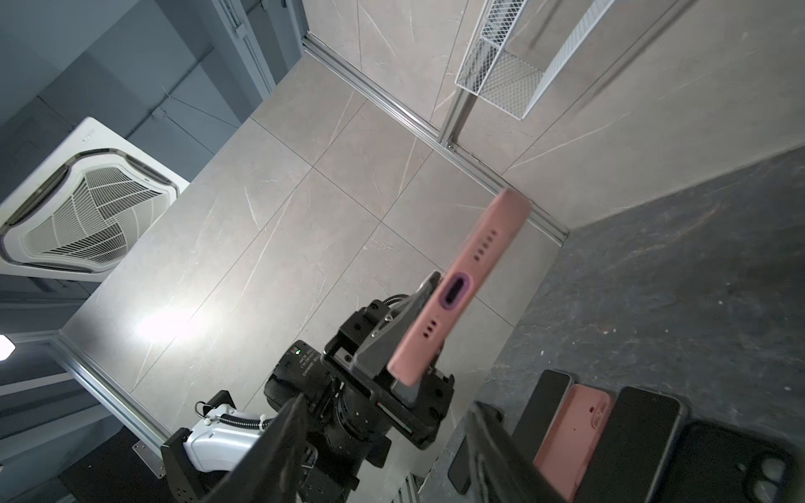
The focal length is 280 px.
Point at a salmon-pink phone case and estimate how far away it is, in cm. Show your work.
Position in the image: (504, 217)
Edge pixels: (398, 379), (519, 193)
Apparent span = sqrt((519 - 398)**2 + (379 - 193)**2) = 222 px
Physical span ~ 6.8 cm
Distance from the camera = focal length * physical span / apparent span = 280 * 6.8 / 222 = 8.6 cm
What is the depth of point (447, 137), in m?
0.784
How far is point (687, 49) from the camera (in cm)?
36.9
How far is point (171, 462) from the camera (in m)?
0.345
